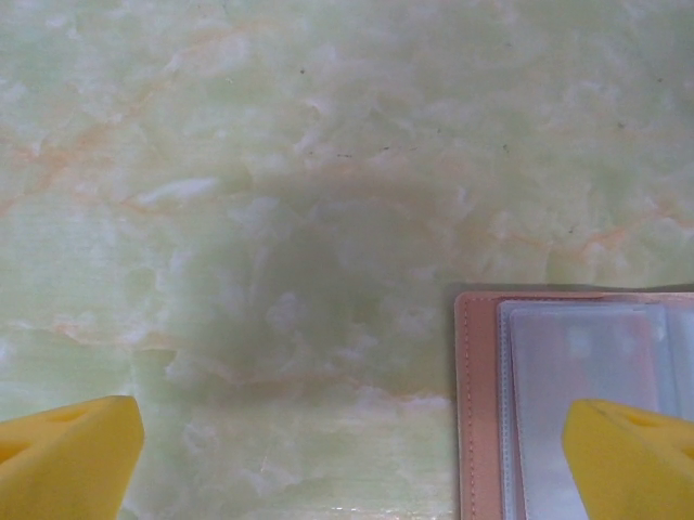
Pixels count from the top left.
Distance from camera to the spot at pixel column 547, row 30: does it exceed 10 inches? No.
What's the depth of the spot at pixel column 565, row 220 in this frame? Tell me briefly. Roughly 7 inches from the viewpoint.
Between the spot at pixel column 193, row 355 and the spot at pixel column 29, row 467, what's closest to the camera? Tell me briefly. Closer: the spot at pixel column 29, row 467
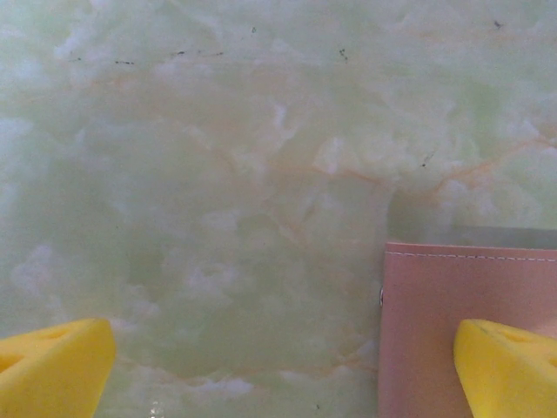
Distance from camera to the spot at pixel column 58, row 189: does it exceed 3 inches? Yes.
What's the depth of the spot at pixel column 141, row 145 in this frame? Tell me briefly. Roughly 4 inches from the viewpoint.
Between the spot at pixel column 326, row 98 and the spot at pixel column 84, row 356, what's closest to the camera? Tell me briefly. Closer: the spot at pixel column 84, row 356
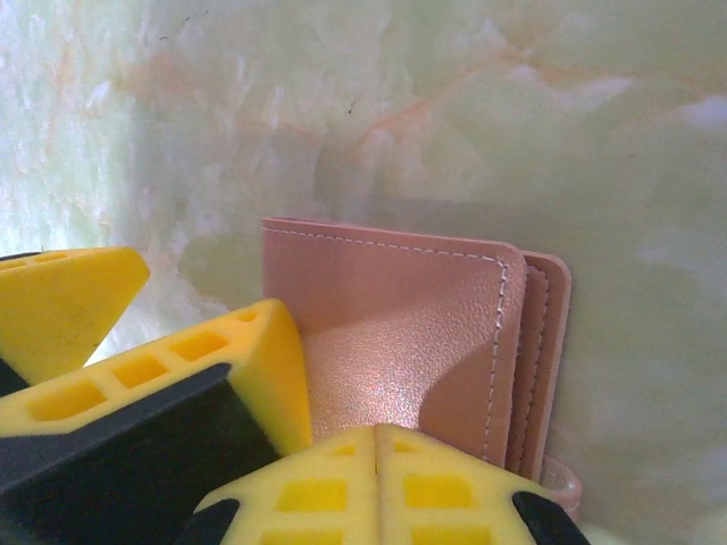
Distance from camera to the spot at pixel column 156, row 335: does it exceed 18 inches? No.
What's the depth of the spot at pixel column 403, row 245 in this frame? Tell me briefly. Roughly 4 inches from the viewpoint.
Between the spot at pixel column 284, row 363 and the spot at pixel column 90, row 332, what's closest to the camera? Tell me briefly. Closer: the spot at pixel column 284, row 363
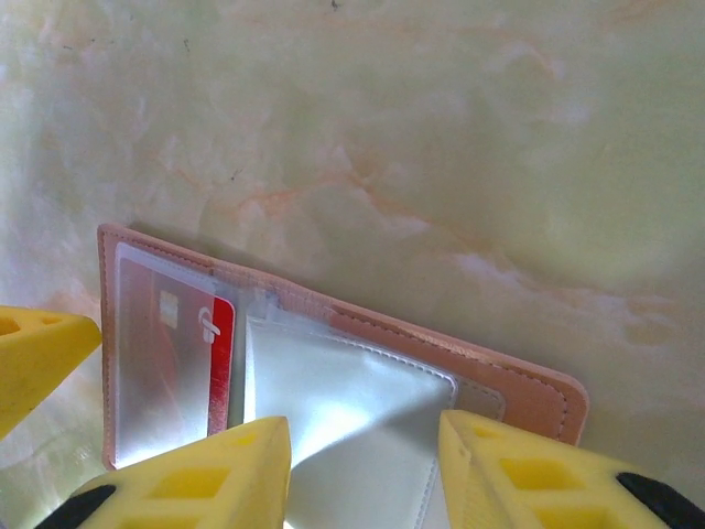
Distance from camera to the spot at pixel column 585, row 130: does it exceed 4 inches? No.
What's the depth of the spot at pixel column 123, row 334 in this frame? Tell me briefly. Roughly 6 inches from the viewpoint.
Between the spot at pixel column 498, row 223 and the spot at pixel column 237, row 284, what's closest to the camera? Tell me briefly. Closer: the spot at pixel column 498, row 223
